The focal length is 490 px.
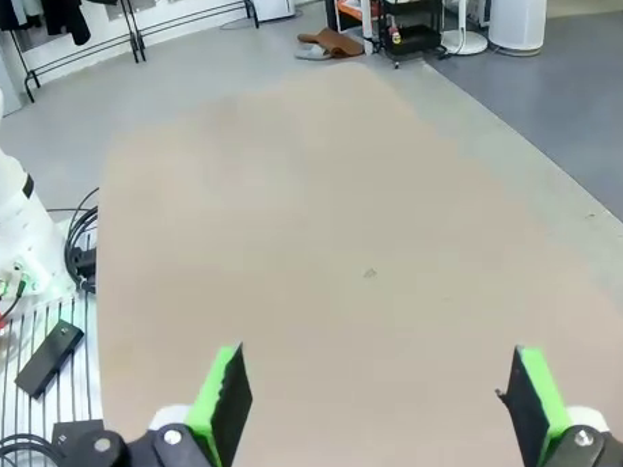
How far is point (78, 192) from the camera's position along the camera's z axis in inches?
89.82

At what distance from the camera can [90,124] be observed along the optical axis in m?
2.851

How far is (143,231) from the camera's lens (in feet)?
2.348

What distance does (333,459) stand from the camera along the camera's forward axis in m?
0.430

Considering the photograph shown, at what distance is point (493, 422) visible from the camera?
16.83 inches

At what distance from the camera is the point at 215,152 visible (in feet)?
2.780

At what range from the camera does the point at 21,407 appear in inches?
26.44

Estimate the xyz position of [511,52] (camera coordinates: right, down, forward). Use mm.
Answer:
(1319, -1212, 2888)

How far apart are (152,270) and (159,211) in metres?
0.132

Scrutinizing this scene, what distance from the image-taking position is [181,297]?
60.4 cm

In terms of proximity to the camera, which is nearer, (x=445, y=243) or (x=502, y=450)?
(x=502, y=450)

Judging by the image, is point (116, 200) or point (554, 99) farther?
point (554, 99)

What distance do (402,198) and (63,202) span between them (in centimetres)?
208.3

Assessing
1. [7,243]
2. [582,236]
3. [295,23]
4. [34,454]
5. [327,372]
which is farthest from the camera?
[295,23]

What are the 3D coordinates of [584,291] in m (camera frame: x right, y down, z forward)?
(0.326, 0.072, 0.516)

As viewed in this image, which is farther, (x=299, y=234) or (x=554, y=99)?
(x=554, y=99)

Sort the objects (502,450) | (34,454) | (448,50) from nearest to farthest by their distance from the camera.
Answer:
(502,450) < (34,454) < (448,50)

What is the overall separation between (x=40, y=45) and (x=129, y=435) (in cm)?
393.9

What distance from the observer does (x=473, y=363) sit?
0.480 metres

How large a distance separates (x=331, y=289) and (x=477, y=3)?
325.3cm

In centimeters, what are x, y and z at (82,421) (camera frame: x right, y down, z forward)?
(-35.0, 28.3, 63.9)

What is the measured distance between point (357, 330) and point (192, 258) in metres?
0.259

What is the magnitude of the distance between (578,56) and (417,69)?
1172mm
